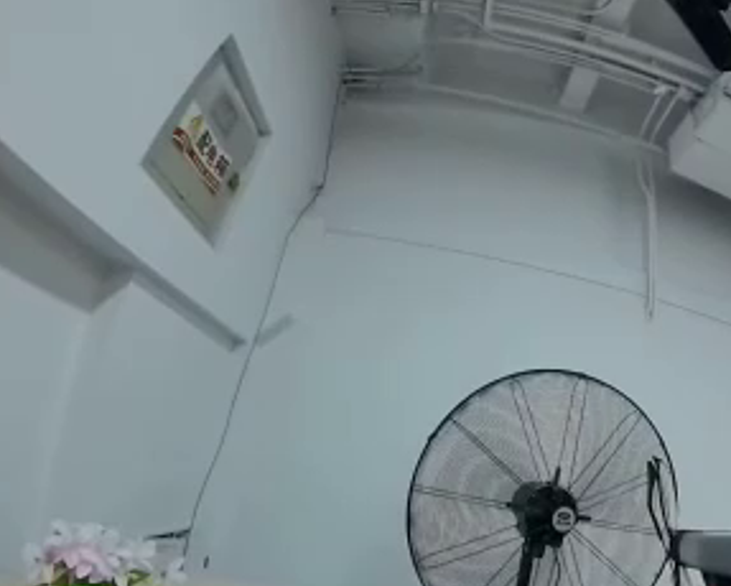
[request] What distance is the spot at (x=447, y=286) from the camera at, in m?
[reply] 1.78
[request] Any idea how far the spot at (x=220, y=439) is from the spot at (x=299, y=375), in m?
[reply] 0.44
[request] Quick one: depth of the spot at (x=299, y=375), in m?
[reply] 1.67
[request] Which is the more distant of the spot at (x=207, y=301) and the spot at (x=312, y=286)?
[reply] spot at (x=312, y=286)
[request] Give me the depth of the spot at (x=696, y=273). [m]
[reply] 1.67
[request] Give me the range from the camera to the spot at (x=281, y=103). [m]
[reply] 1.64
